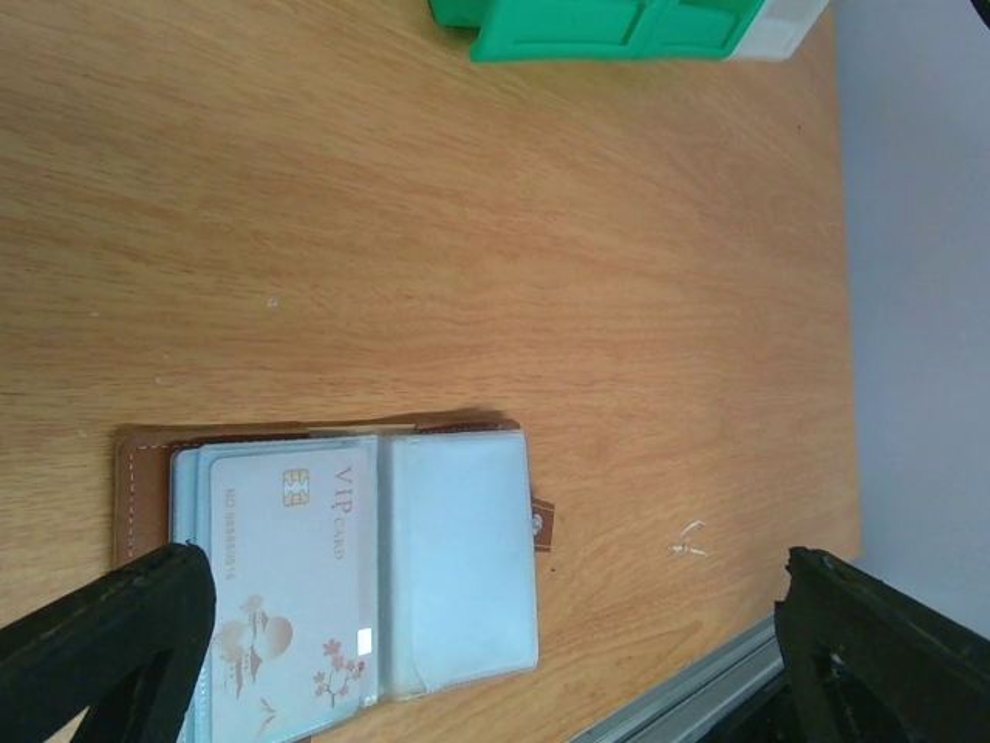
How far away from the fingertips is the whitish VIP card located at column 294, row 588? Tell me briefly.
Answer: Roughly 12cm.
